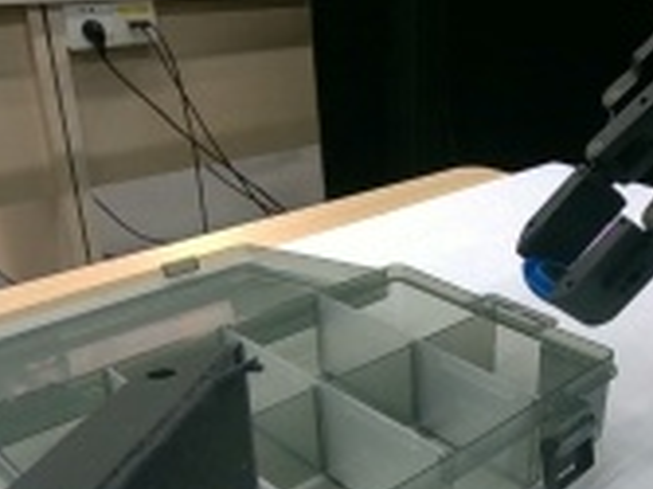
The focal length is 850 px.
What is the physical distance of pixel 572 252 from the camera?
298 millimetres

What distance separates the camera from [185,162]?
4.353 ft

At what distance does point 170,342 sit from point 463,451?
8.23 inches

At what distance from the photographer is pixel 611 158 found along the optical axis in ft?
0.947

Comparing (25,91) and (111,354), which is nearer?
(111,354)

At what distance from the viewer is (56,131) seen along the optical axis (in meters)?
1.238

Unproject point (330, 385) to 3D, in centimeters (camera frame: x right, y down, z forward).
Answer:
(0.2, 5.1, 31.0)

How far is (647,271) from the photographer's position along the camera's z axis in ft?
0.867

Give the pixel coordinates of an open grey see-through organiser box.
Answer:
(271, 389)

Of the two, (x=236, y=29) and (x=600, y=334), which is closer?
(x=600, y=334)

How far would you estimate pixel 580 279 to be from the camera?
26.6 cm

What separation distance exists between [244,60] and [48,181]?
0.320 m

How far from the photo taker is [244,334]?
14.61 inches

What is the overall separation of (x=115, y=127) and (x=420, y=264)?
816mm

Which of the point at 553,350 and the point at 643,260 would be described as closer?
the point at 643,260

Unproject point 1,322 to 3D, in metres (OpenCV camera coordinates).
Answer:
(-0.154, 0.040, 0.454)

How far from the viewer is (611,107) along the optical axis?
297mm

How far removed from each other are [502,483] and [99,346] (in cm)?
22.5
